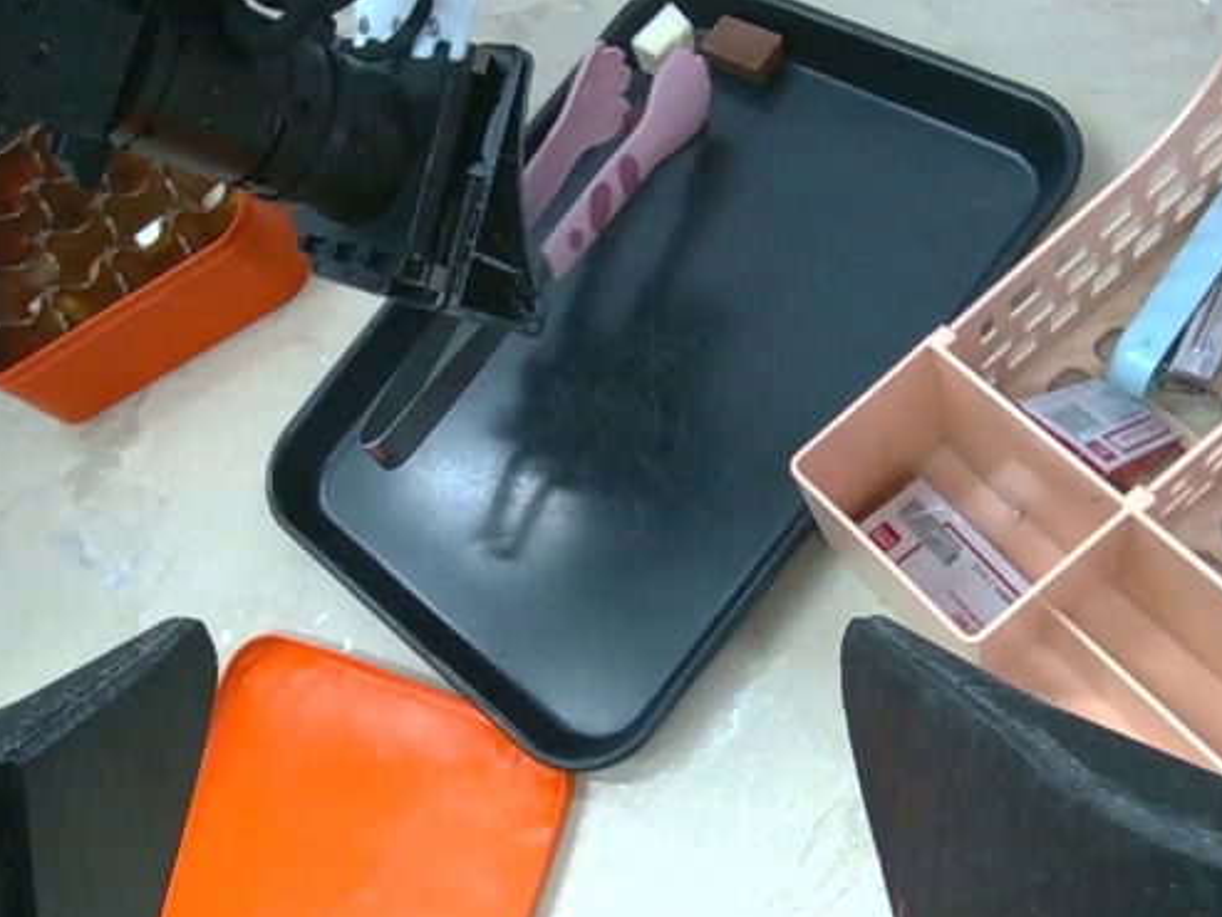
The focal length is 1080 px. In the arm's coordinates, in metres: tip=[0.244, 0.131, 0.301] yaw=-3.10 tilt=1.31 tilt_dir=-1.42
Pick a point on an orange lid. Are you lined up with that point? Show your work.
Orange lid: at (373, 819)
Going straight down, the gripper lands at: (835, 844)
Error right in the image ≈ -0.196 m
Error up in the image ≈ 0.018 m
Image right, in the arm's axes = (cos(yaw), sin(yaw)) = (cos(-3.10), sin(-3.10)) = (-0.999, -0.042)
Image up, in the arm's axes = (-sin(yaw), cos(yaw)) = (0.042, -0.999)
Move = error right · image right + error up · image up = -0.196 · (-0.999, -0.042) + 0.018 · (0.042, -0.999) = (0.197, -0.010) m
New position = tip + move = (0.244, 0.131) + (0.197, -0.010) = (0.441, 0.121) m
Distance to move = √(0.197² + (-0.010)²) = 0.197 m
Lined up (within 0.02 m)? 0.197 ≥ 0.02, so no
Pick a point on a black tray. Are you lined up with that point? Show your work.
Black tray: at (563, 548)
Going straight down, the gripper lands at: (835, 844)
Error right in the image ≈ -0.105 m
Error up in the image ≈ 0.131 m
Image right, in the arm's axes = (cos(yaw), sin(yaw)) = (cos(-3.10), sin(-3.10)) = (-0.999, -0.042)
Image up, in the arm's axes = (-sin(yaw), cos(yaw)) = (0.042, -0.999)
Move = error right · image right + error up · image up = -0.105 · (-0.999, -0.042) + 0.131 · (0.042, -0.999) = (0.110, -0.126) m
New position = tip + move = (0.244, 0.131) + (0.110, -0.126) = (0.354, 0.005) m
Distance to move = √(0.110² + (-0.126)²) = 0.167 m
Lined up (within 0.02 m)? 0.167 ≥ 0.02, so no
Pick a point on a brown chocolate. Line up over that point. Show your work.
Brown chocolate: at (744, 50)
Going straight down, the gripper lands at: (835, 844)
Error right in the image ≈ -0.001 m
Error up in the image ≈ 0.361 m
Image right, in the arm's axes = (cos(yaw), sin(yaw)) = (cos(-3.10), sin(-3.10)) = (-0.999, -0.042)
Image up, in the arm's axes = (-sin(yaw), cos(yaw)) = (0.042, -0.999)
Move = error right · image right + error up · image up = -0.001 · (-0.999, -0.042) + 0.361 · (0.042, -0.999) = (0.016, -0.361) m
New position = tip + move = (0.244, 0.131) + (0.016, -0.361) = (0.260, -0.230) m
Distance to move = √(0.016² + (-0.361)²) = 0.361 m
Lined up to begin with (within 0.02 m)? 0.361 ≥ 0.02, so no
